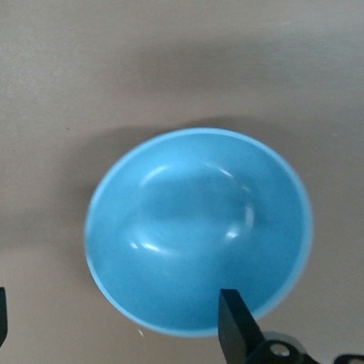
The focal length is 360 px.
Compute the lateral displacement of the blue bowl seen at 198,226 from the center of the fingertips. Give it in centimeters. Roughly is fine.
5 centimeters to the right
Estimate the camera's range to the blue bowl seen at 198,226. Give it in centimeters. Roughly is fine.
about 25 centimeters
